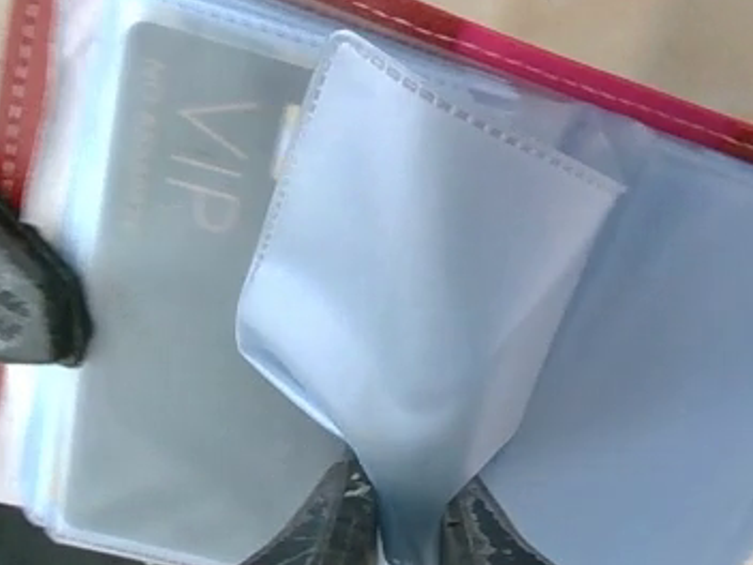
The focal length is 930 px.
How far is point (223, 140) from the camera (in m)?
0.123
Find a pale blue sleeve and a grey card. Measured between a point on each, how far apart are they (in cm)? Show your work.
Pale blue sleeve: at (420, 281), depth: about 11.5 cm
Grey card: at (185, 238), depth: about 13.0 cm
Difference across the image: about 3.4 cm
Depth difference = 13.0 - 11.5 = 1.5 cm
Distance = sqrt(difference across the image^2 + depth difference^2) = sqrt(3.4^2 + 1.5^2) = 3.7 cm
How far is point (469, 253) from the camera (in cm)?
11.4
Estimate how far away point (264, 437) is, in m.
0.145
